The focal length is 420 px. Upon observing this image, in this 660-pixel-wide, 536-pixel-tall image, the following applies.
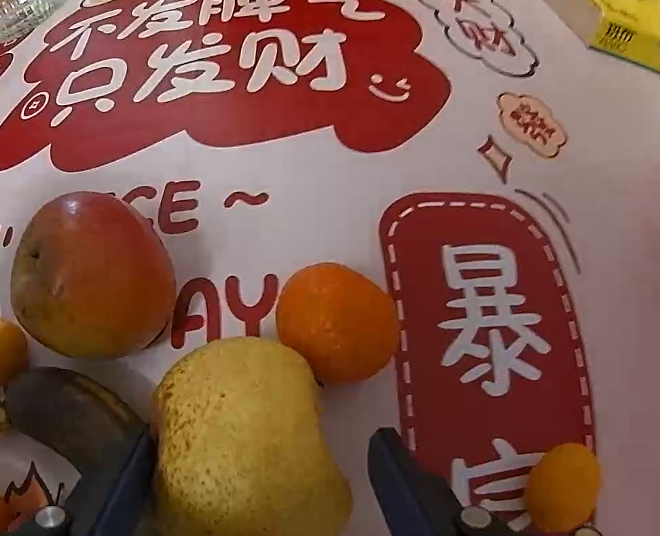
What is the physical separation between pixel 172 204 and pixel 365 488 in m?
0.158

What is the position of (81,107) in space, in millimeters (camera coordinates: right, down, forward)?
(-164, -118, 234)

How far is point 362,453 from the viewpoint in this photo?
0.485ft

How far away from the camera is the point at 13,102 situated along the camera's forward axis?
0.805 ft

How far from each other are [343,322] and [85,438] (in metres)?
0.099

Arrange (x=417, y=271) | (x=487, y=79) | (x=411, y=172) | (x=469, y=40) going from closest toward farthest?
1. (x=417, y=271)
2. (x=411, y=172)
3. (x=487, y=79)
4. (x=469, y=40)

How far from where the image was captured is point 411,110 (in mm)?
230

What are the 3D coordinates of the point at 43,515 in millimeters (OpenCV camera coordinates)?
(-57, 50, 58)

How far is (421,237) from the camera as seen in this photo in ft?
0.626

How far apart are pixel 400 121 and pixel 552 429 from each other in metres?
0.175

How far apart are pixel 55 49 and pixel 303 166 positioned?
281 mm

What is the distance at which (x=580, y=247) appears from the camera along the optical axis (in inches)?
7.66

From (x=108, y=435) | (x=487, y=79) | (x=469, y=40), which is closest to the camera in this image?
(x=108, y=435)

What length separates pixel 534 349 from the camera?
0.169m

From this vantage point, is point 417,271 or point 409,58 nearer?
point 417,271

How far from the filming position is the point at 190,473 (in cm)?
8.5

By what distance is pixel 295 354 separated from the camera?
114 mm

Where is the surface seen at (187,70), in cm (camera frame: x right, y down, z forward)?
(-8.9, -13.7, 24.6)

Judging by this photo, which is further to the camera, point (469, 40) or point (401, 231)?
point (469, 40)

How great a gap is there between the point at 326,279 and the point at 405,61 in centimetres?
19.3

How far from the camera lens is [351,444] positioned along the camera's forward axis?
0.149 metres

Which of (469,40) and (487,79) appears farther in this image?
(469,40)

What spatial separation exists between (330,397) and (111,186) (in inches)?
6.27
